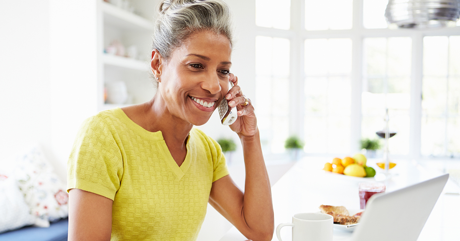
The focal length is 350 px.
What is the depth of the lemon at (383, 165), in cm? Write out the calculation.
Opposite edges: (376, 164), (396, 164)
True size ≈ 12.7 cm
Size in the image = 396 − 376 = 20 px
Distance from the camera = focal length × true size / size in the image = 350 × 12.7 / 20 = 222.2 cm
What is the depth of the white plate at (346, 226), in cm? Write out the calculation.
Opposite edges: (333, 225), (362, 212)
True size ≈ 9.8 cm
Size in the image = √((362 − 333)² + (225 − 212)²) = 32 px
Distance from the camera = focal length × true size / size in the image = 350 × 9.8 / 32 = 107.2 cm
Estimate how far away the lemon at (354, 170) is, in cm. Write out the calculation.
Opposite edges: (343, 170), (366, 173)
True size ≈ 12.6 cm
Size in the image = √((366 − 343)² + (173 − 170)²) = 23 px
Distance from the camera = focal length × true size / size in the image = 350 × 12.6 / 23 = 191.7 cm
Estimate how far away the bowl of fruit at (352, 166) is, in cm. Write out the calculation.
Opposite edges: (324, 165), (375, 171)
True size ≈ 30.0 cm
Size in the image = √((375 − 324)² + (171 − 165)²) = 51 px
Distance from the camera = focal length × true size / size in the image = 350 × 30.0 / 51 = 205.9 cm
